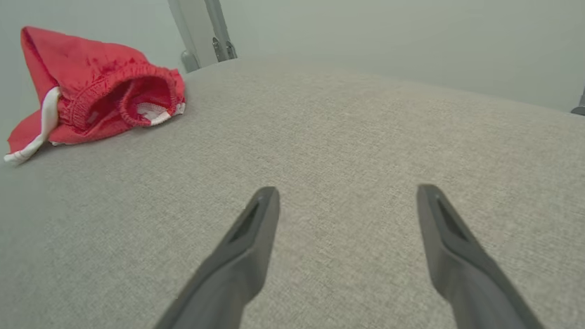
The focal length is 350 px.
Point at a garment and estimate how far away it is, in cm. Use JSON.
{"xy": [105, 91], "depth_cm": 34.9}
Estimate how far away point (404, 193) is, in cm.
24.4
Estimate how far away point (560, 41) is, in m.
0.541
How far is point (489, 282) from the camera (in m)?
0.071
